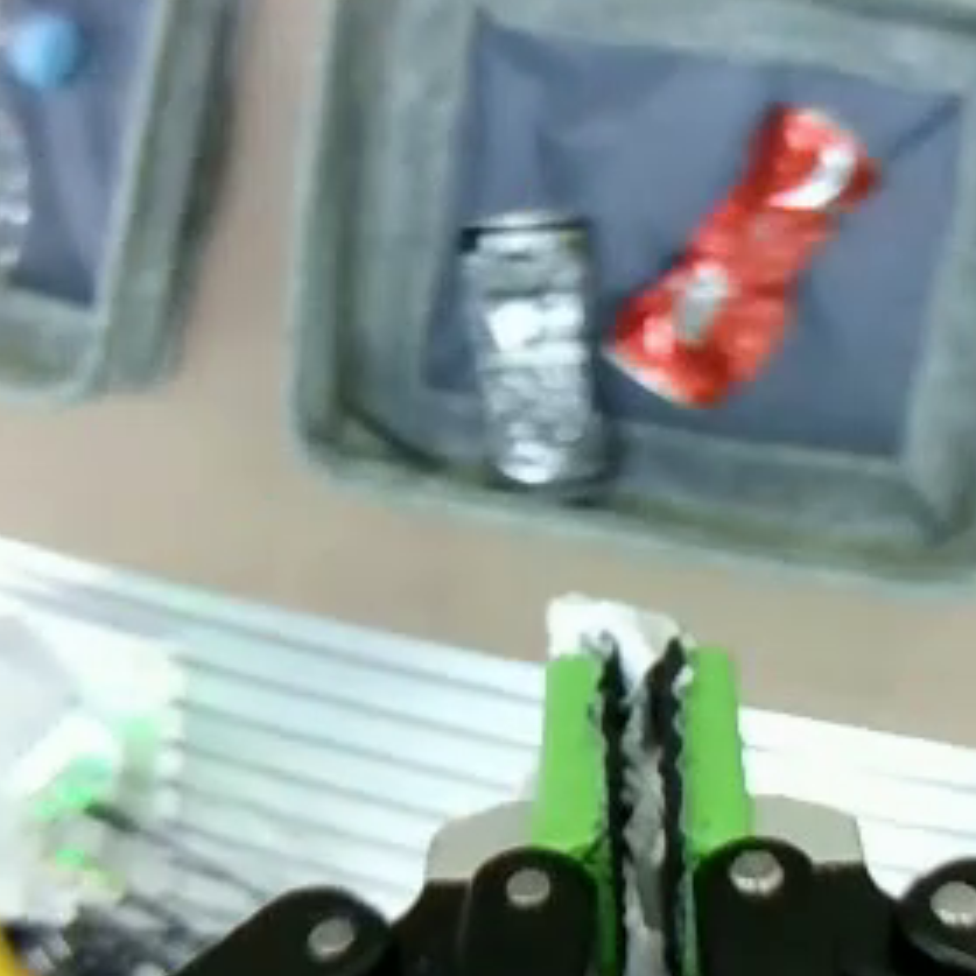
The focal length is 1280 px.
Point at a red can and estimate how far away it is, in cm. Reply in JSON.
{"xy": [697, 330], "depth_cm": 49.0}
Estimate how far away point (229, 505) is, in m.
0.583
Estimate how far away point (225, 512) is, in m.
0.584
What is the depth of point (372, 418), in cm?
54.1
